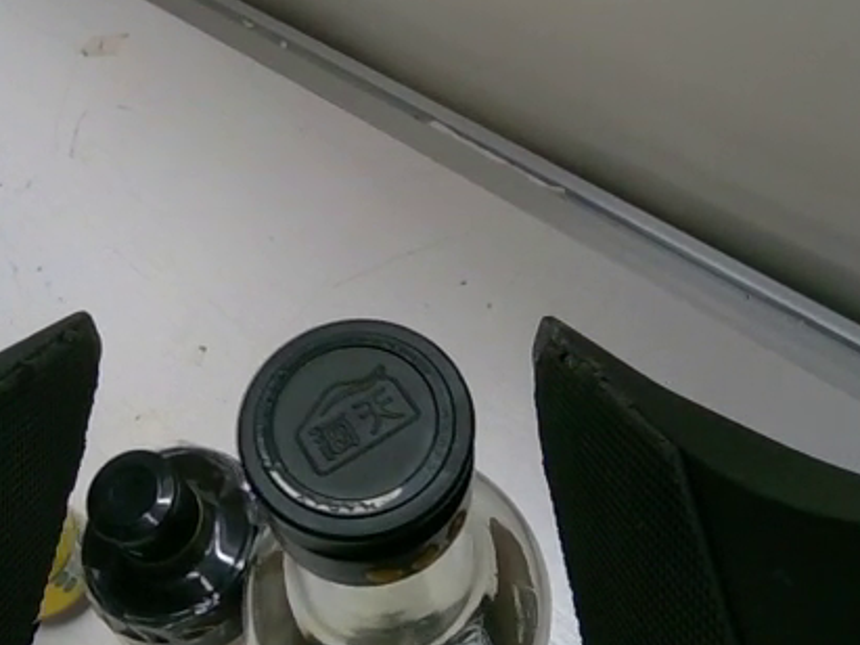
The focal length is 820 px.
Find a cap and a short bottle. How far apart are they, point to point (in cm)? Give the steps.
Cap: at (358, 411), depth ≈ 10.7 cm
Short bottle: at (396, 604), depth ≈ 12.9 cm
Offset across the image ≈ 3.6 cm
Depth offset = 12.9 - 10.7 = 2.2 cm
Total distance = √(offset across the image² + depth offset²) = √(3.6² + 2.2²) = 4.2 cm
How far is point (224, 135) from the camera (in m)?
0.499
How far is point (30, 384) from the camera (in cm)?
11.7
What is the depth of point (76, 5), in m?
0.600
